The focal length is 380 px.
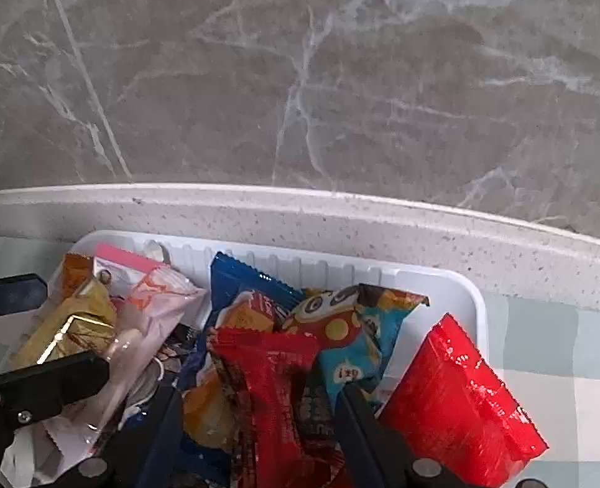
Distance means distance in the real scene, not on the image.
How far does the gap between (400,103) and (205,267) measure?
157mm

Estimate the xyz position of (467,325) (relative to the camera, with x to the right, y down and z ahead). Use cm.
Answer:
(9.3, 4.2, 19.2)

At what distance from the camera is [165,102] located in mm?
198

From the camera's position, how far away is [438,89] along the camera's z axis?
162 millimetres

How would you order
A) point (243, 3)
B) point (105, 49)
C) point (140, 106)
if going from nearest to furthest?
point (243, 3) < point (105, 49) < point (140, 106)

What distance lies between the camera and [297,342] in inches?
6.01

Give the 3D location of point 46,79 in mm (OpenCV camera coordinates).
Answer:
(-158, -114, 191)

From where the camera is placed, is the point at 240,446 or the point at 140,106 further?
the point at 140,106

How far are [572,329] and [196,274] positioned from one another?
26.0 centimetres

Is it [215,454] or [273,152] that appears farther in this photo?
[273,152]

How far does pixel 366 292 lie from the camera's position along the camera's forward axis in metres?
0.17

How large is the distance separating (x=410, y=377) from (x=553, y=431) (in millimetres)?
120

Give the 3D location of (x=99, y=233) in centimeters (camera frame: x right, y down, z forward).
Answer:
(-15.0, -1.2, 25.9)

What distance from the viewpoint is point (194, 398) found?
0.458ft

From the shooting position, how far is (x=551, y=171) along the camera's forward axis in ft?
0.57

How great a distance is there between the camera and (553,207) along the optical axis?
18.7 cm

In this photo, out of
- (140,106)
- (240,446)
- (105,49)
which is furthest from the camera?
(140,106)

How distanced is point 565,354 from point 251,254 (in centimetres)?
21.6

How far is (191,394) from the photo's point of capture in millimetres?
141

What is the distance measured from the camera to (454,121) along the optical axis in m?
0.17

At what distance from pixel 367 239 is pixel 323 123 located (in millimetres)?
72

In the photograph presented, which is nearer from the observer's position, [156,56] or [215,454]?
[215,454]

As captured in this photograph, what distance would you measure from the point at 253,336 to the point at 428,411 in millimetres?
75
